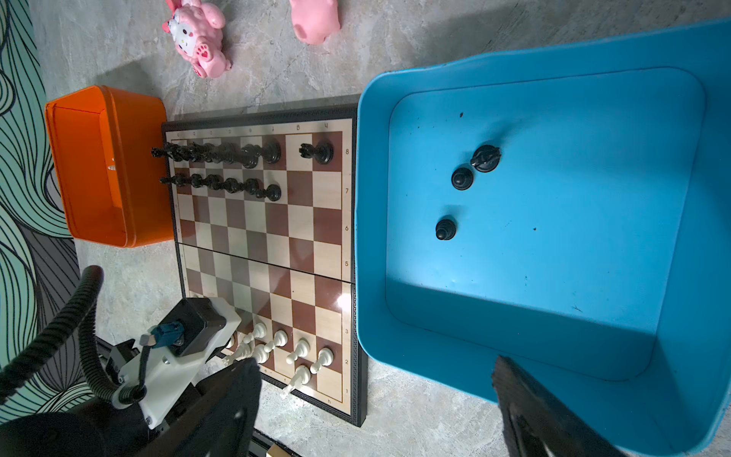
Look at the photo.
Does reaching the board at 301,237 mean moving the hand left or right? Answer: Left
is the gripper right of the blue tray at 514,324 Answer: No
In the direction the fingers point, how far is the board at 301,237 ahead of the jaws? Answer: Roughly 15.9 centimeters
Still short of the blue tray at 514,324 after the jaws advance 10 centimeters straight ahead? Answer: No
